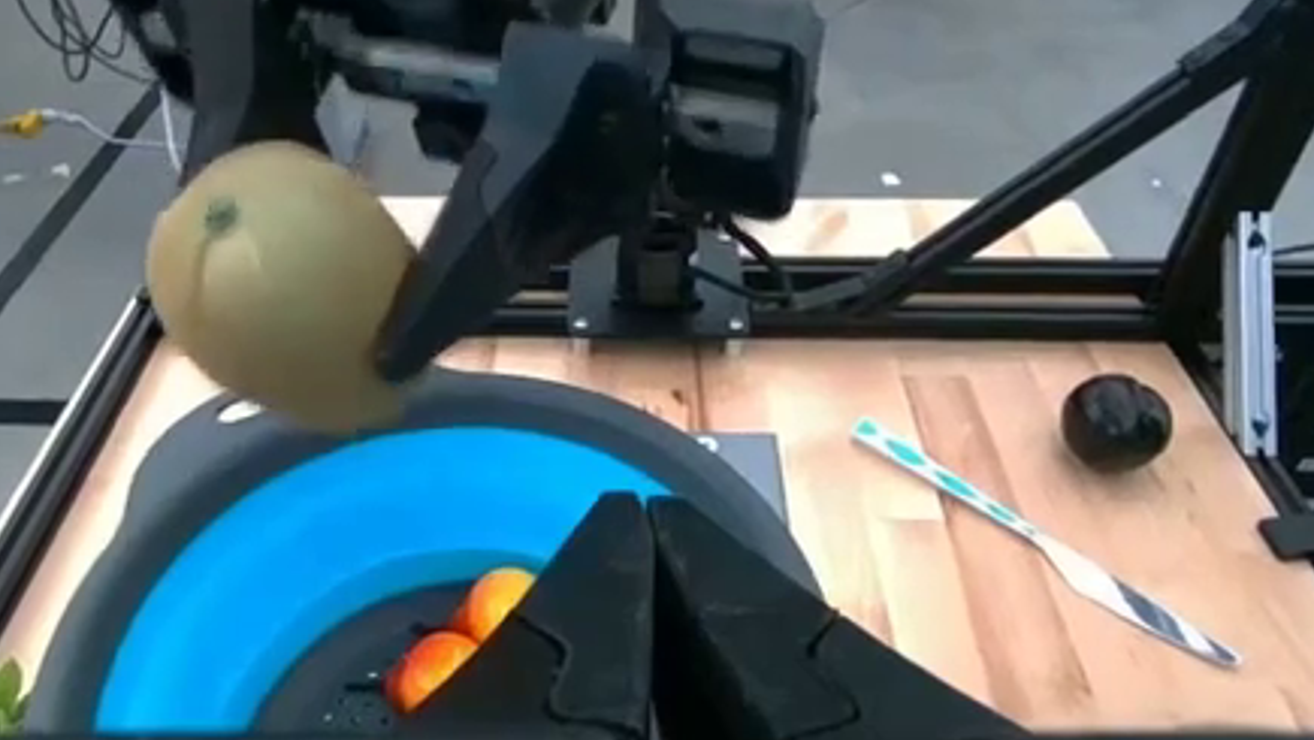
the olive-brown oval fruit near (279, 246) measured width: 2 inches.
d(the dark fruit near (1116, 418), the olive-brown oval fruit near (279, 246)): 21 inches.
